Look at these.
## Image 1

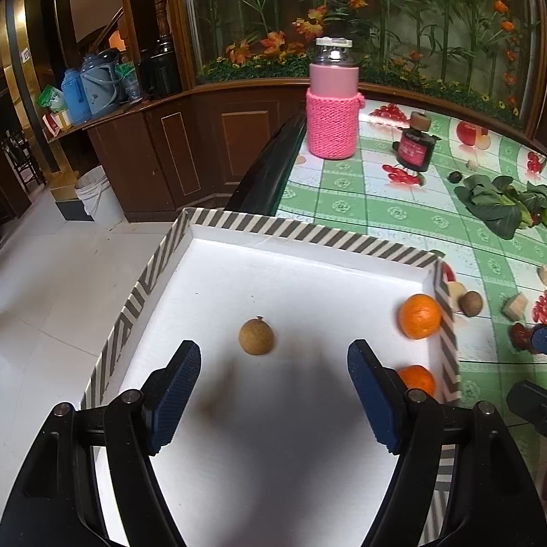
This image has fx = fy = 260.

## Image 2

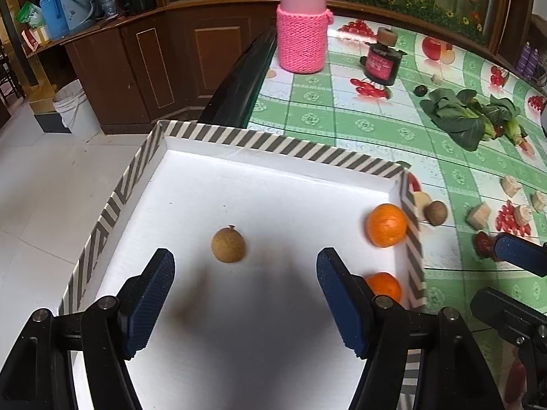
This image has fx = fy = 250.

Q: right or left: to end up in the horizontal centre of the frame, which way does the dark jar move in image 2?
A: Left.
